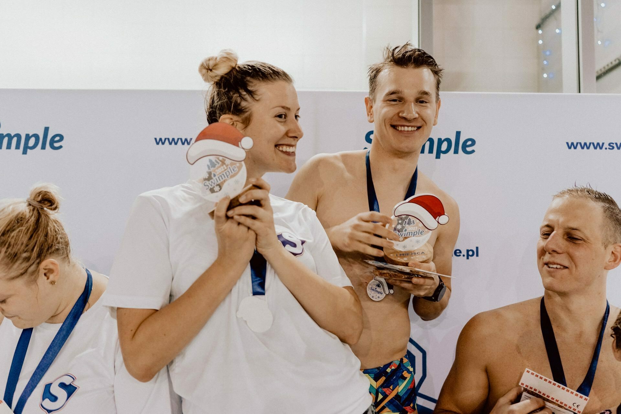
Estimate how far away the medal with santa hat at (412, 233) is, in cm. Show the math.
Edges: (419, 194), (419, 262)
Physical size ≈ 25.8 cm
Apparent size = 262 − 194 = 68 px
Focal length ≈ 460 px
Distance = focal length × physical size ÷ apparent size = 460 × 25.8 ÷ 68 = 174.5 cm
